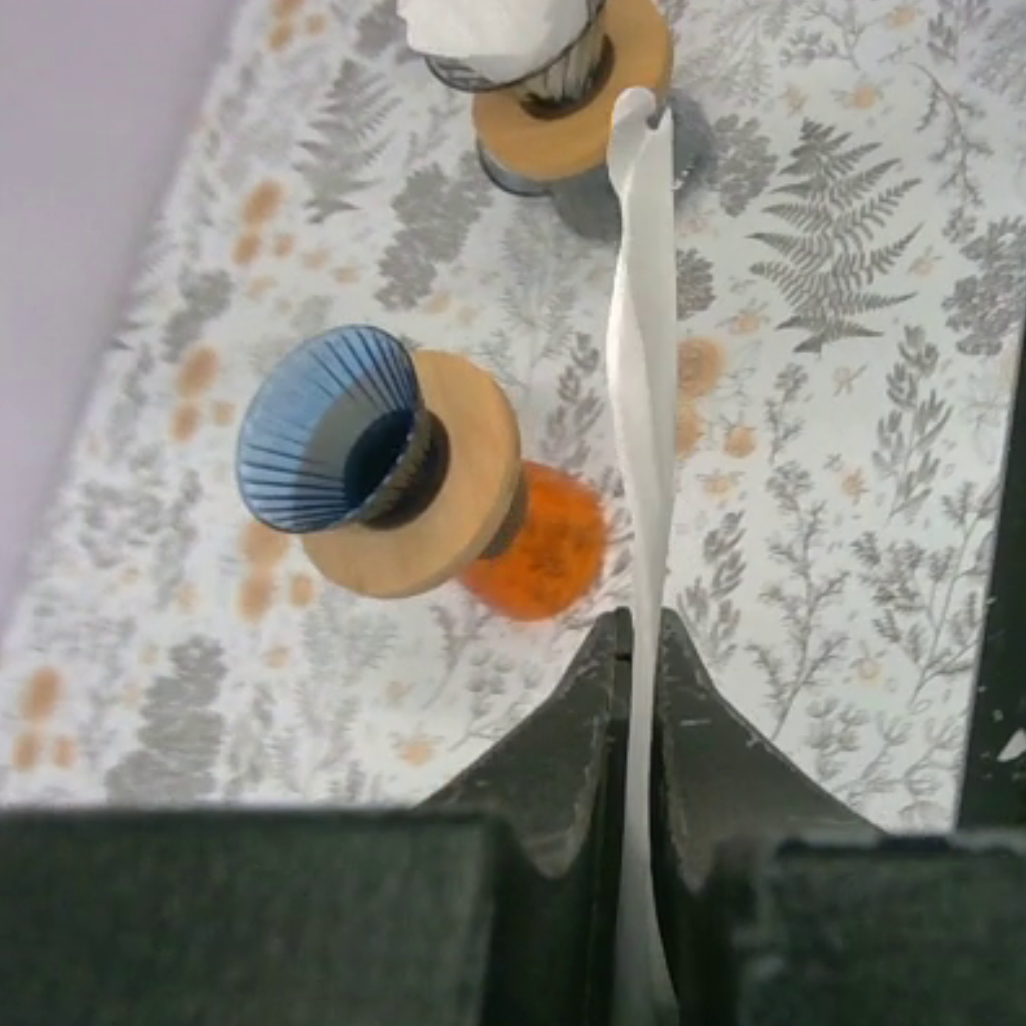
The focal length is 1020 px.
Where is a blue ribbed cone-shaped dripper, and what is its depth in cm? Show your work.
Pixel: (338, 426)
Endpoints: (318, 336), (346, 523)
Apparent size = √((346 − 318)² + (523 − 336)²) = 189 px
True size ≈ 8.3 cm
Depth = focal length × true size / apparent size = 1020 × 8.3 / 189 = 44.8 cm
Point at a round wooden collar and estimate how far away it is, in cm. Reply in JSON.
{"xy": [408, 560], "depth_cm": 44.8}
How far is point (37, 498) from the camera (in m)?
0.792
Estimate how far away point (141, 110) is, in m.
0.849
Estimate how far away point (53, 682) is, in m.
0.728
